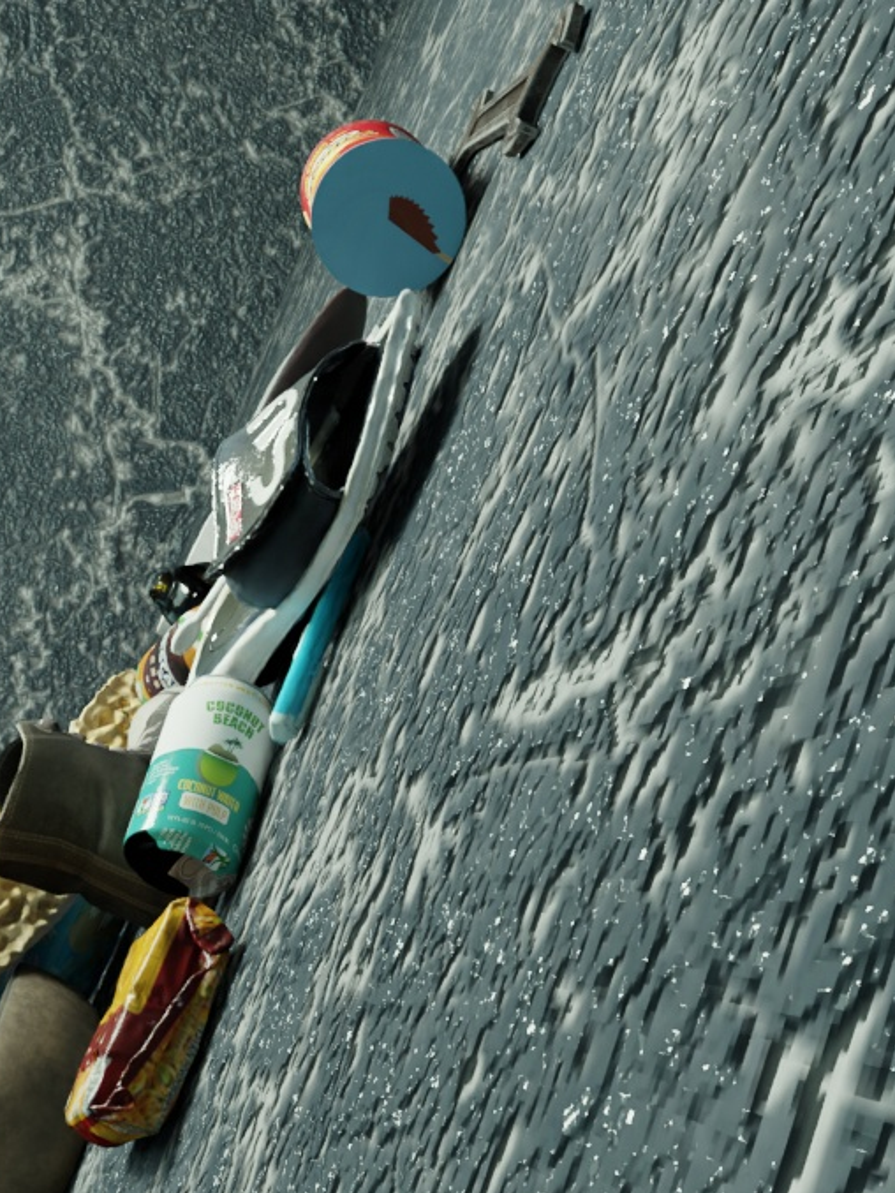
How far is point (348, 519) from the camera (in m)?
0.872
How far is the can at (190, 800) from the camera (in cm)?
76.7
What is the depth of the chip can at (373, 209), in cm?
93.8
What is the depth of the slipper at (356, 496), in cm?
76.3
